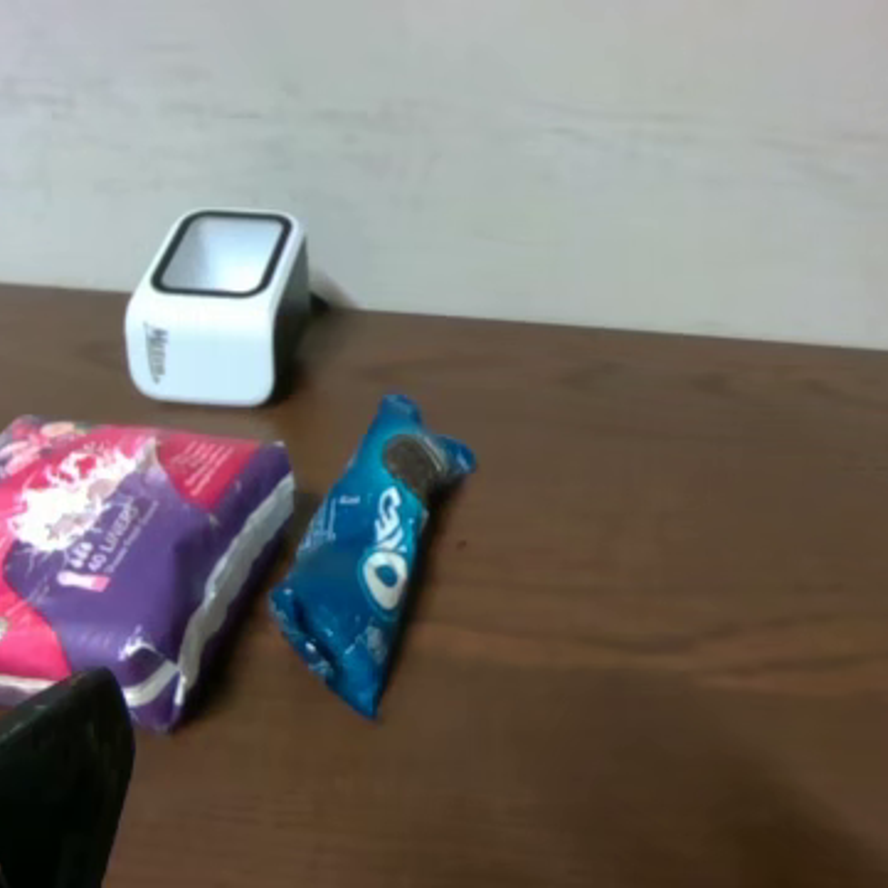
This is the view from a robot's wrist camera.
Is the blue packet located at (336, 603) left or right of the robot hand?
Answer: Left
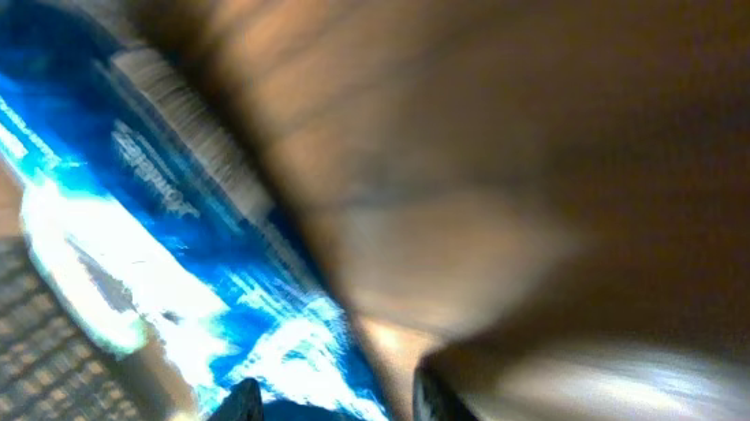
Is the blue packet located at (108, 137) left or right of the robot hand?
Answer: Left
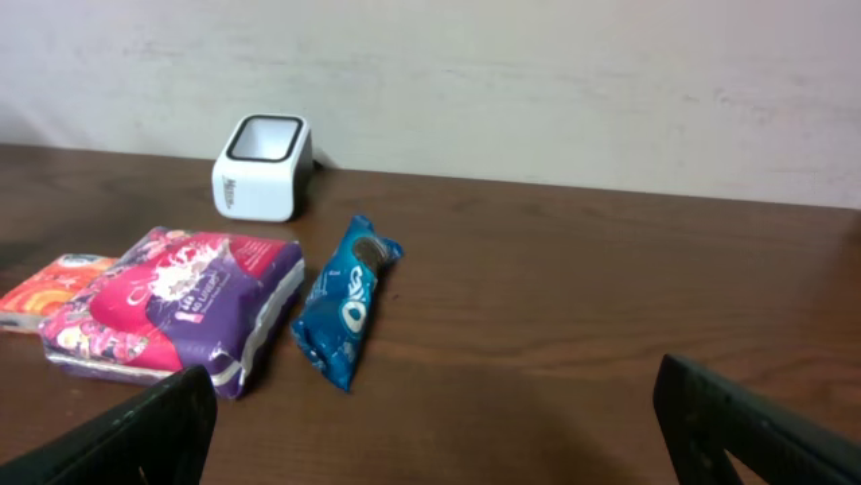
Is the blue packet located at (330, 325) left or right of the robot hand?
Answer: Left
